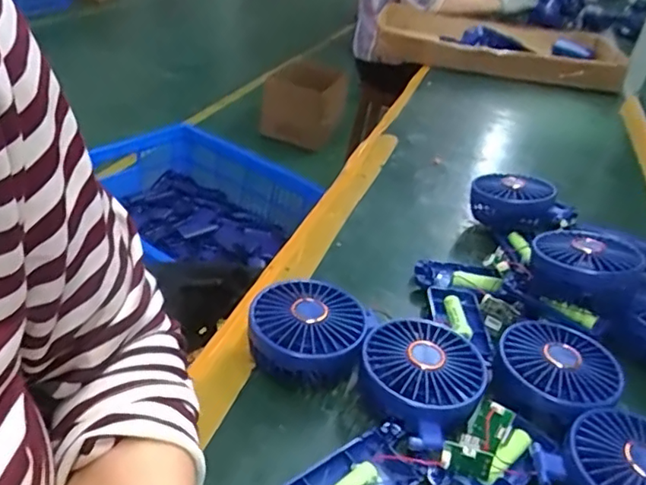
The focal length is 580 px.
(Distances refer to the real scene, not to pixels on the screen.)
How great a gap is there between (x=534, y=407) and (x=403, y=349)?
10.0cm

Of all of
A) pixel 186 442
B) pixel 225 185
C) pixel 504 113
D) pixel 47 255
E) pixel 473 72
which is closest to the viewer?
pixel 47 255

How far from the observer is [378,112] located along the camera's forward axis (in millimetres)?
2180

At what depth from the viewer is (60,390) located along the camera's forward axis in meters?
0.298

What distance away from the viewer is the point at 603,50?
1.216 meters

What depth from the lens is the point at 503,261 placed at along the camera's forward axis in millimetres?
530

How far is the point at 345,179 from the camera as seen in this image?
786 mm

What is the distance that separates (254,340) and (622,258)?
0.307m

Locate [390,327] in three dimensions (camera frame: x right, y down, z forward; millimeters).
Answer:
(50, 63, 431)

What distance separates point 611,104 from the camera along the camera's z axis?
1.154 m

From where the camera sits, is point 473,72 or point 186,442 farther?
point 473,72

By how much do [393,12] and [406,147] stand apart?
37.40 inches

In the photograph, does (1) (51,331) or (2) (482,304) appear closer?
(1) (51,331)

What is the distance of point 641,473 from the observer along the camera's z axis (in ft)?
1.142

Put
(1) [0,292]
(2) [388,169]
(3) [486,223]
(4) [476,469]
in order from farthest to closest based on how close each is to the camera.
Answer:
1. (2) [388,169]
2. (3) [486,223]
3. (4) [476,469]
4. (1) [0,292]

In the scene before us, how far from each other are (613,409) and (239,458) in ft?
0.818

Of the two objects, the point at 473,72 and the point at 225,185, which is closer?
the point at 473,72

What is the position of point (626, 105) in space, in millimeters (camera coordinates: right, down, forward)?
(597, -270, 1148)

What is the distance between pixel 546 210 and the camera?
2.055 feet

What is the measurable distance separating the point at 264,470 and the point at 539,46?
54.34 inches

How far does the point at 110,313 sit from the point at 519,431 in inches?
10.95

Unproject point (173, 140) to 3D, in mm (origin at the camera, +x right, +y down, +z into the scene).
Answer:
(-425, -291, 1661)

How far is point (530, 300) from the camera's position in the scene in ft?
1.693
